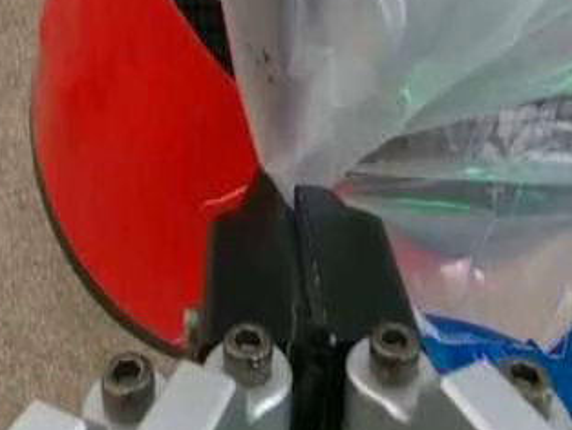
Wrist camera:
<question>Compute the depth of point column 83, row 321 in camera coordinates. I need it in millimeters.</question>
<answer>Somewhere near 400 mm.</answer>
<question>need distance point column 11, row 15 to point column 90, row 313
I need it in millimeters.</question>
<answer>~190 mm</answer>
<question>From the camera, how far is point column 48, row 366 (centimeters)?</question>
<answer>I'd say 37.7 cm.</answer>
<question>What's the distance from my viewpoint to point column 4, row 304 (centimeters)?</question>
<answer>The depth is 37.4 cm.</answer>
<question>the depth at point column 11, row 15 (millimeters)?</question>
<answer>It's about 443 mm away.</answer>
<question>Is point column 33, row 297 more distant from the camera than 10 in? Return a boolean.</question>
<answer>True</answer>
